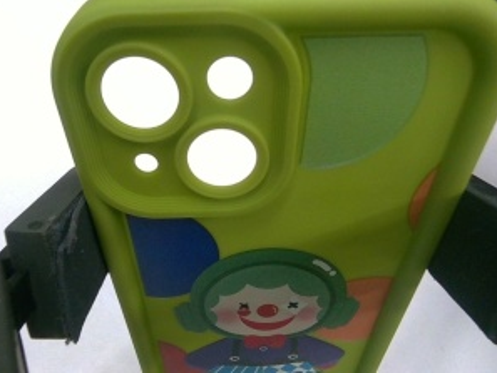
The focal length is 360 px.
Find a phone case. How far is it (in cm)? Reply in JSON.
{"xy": [288, 179], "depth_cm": 7.1}
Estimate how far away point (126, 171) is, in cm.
7.2
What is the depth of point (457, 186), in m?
0.074
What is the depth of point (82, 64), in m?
0.061
